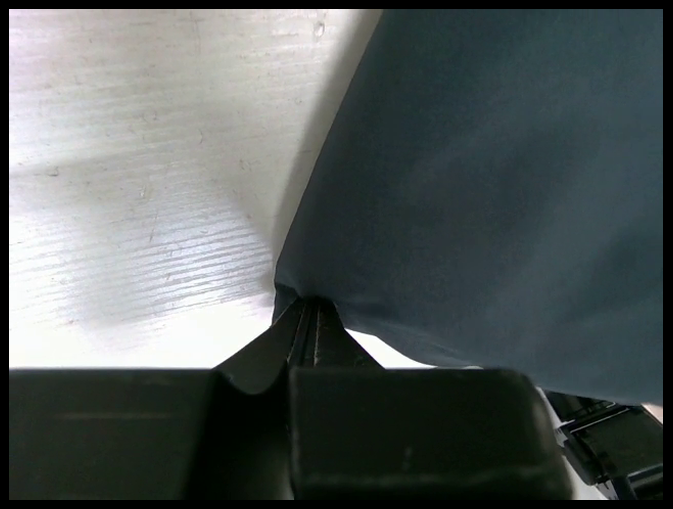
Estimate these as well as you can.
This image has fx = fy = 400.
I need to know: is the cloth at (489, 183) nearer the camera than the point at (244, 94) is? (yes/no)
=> no
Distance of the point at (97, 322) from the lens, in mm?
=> Approximately 135 mm.
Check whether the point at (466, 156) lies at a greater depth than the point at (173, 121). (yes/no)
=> yes
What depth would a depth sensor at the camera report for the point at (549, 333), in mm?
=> 189 mm.
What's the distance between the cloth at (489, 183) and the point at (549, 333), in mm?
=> Approximately 105 mm.
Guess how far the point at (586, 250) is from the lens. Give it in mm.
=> Estimated at 153 mm.
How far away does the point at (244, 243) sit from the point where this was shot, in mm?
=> Approximately 126 mm.
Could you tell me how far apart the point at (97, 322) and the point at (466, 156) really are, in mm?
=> Close to 130 mm.
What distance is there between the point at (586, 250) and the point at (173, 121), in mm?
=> About 151 mm.
